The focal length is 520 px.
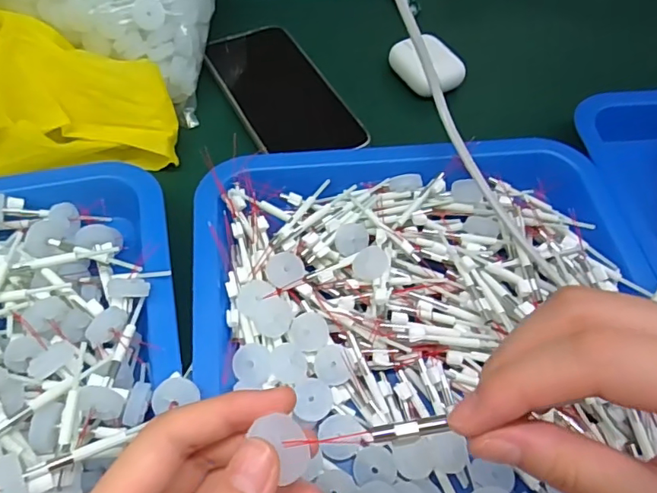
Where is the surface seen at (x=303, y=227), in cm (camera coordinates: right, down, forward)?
(-1.5, -1.1, 31.6)

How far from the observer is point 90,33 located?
362mm

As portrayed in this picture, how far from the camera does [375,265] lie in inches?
11.81

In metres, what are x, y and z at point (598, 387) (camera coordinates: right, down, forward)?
(0.067, 0.035, 0.130)

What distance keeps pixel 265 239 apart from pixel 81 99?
0.163 metres

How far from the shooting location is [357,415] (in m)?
0.275

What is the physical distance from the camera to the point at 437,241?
1.044 ft

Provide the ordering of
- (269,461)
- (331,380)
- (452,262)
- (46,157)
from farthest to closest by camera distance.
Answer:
(46,157), (452,262), (331,380), (269,461)

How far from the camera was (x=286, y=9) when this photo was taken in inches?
18.79

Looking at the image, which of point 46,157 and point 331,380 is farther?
point 46,157

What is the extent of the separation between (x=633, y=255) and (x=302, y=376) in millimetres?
205

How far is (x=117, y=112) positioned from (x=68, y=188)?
63 mm

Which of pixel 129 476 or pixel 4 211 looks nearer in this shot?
pixel 129 476

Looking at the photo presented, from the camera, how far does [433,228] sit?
0.324 meters

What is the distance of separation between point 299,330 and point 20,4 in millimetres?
299

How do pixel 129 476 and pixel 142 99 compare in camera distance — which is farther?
pixel 142 99

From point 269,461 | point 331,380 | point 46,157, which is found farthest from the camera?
point 46,157

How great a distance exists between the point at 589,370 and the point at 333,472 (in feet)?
0.529

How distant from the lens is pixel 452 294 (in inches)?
11.72

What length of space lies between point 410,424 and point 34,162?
0.305 meters

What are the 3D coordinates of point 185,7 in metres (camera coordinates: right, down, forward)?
(-0.102, -0.170, 0.374)

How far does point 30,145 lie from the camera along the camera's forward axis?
1.119ft

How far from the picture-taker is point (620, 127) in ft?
1.477
